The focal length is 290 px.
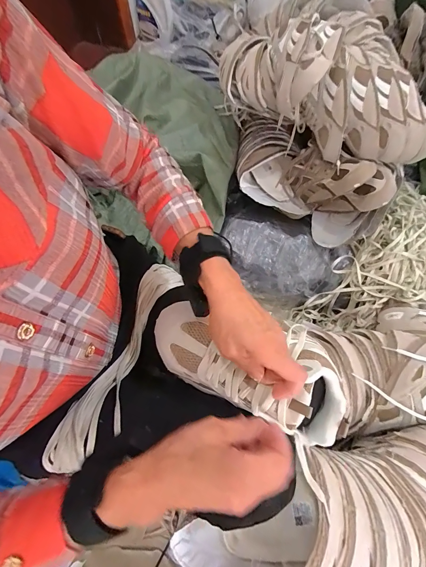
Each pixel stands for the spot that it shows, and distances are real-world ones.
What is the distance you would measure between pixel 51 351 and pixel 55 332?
1.5cm

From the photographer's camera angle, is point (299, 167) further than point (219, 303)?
Yes

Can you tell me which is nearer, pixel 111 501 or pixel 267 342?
pixel 111 501

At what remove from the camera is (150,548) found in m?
0.639

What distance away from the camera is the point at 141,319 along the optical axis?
1.359ft

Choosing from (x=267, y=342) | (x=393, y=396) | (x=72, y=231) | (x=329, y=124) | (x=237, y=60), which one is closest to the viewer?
(x=72, y=231)

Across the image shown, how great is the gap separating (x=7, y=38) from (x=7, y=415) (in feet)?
0.774

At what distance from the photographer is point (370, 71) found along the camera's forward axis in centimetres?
55.3

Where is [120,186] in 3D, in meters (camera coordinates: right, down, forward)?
(-0.104, -0.110, 0.324)

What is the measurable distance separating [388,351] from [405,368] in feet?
0.111

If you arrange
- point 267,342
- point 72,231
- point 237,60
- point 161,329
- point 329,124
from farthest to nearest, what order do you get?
point 237,60 → point 329,124 → point 161,329 → point 267,342 → point 72,231

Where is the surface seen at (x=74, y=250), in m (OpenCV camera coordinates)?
(-0.105, -0.025, 0.217)

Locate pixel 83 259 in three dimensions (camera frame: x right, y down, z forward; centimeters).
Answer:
(-10.3, -1.9, 22.8)

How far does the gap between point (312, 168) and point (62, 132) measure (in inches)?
23.71

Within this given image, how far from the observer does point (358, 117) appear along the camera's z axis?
1.922 feet

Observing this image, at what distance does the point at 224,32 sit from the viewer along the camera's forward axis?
1266 mm

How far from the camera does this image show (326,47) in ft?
1.794

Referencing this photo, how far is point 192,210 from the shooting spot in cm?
31.1

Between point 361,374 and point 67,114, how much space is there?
496 millimetres

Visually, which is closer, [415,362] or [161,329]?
[161,329]

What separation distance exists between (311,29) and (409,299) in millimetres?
631

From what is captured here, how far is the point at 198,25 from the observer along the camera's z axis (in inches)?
48.61

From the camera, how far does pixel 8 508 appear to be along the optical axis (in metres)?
0.233
